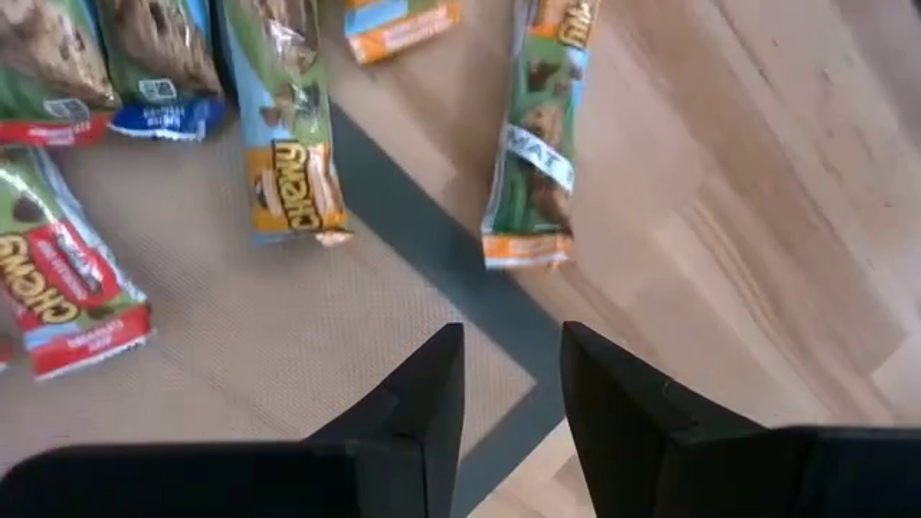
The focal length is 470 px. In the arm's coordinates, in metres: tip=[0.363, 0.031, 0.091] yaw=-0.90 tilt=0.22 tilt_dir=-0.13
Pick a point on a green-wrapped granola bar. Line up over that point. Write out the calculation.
Green-wrapped granola bar: at (533, 158)
Where the gripper would land: (454, 258)
Error right in the image ~ 0.029 m
Error up in the image ~ 0.042 m
Image right, in the arm's axes = (cos(yaw), sin(yaw)) = (cos(-0.90), sin(-0.90)) = (0.622, -0.783)
Image up, in the arm's axes = (-sin(yaw), cos(yaw)) = (0.783, 0.622)
Move = error right * image right + error up * image up = 0.029 * (0.622, -0.783) + 0.042 * (0.783, 0.622) = (0.051, 0.003) m
Target = tip + move = (0.363, 0.031) + (0.051, 0.003) = (0.414, 0.034) m
Distance to move = sqrt(0.051**2 + 0.003**2) = 0.051 m
Lined up before moving (within 0.02 m)? 0.051 >= 0.02, so no
